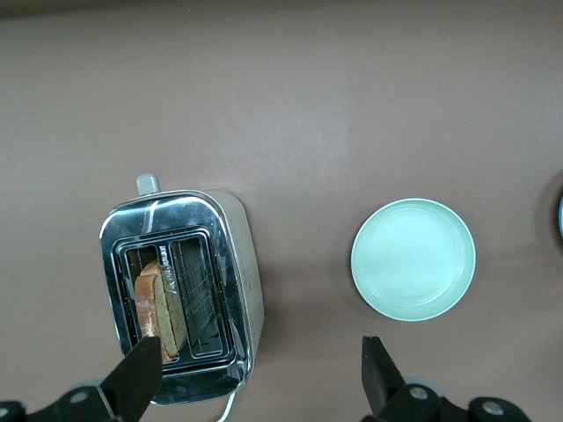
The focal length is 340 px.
Measured from the camera, is the spot at x=510, y=198 farther than the spot at x=211, y=374? Yes or no? -> Yes
Calculate the distance from the spot at x=325, y=323 to the brown tabletop @ x=290, y=105. A rough figure will do. -> Roughly 14 inches
Work out how far the mint-green plate is from the camera's viewpoint. A rough figure will do. -> Roughly 22 inches
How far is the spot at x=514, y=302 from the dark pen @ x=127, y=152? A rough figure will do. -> Not in this picture
Guess how far the spot at x=316, y=335 is from the lens. A rough figure will do. -> Roughly 23 inches
